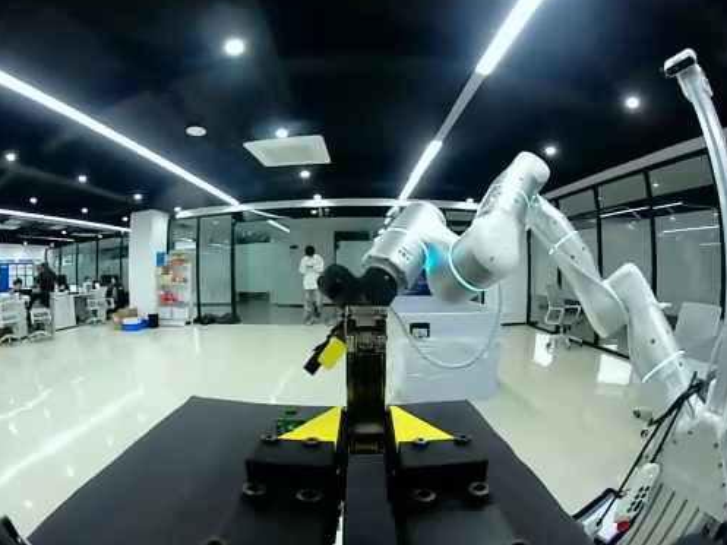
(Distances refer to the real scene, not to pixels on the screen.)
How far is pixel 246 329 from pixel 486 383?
4245 millimetres

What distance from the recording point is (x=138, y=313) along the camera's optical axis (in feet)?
15.944

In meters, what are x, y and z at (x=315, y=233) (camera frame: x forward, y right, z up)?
(5.859, -0.929, 0.765)

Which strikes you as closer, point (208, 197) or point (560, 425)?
point (560, 425)

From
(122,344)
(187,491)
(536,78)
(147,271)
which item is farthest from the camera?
(147,271)

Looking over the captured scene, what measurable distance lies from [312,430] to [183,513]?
0.373m

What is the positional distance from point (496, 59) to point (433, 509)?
2260 mm

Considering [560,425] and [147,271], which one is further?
[147,271]

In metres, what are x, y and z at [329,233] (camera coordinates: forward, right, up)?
(5.885, -0.648, 0.763)

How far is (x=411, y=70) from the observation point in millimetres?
2242

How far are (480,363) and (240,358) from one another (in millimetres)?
2780

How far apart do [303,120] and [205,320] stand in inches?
165.97

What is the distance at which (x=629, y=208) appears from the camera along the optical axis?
9.787 ft

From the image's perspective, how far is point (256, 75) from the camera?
2.184 meters

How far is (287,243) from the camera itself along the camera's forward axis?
5.810 meters

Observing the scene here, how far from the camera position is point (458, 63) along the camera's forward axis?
2.059 meters

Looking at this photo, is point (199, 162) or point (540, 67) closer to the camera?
point (540, 67)

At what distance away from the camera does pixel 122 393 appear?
6.793ft

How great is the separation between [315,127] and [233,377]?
113.33 inches

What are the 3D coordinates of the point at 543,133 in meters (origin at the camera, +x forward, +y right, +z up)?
(2.994, 2.142, 1.731)

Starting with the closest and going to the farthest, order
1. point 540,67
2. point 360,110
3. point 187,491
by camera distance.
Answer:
point 187,491, point 540,67, point 360,110

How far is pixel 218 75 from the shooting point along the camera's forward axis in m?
2.063

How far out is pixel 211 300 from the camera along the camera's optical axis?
5.480 metres
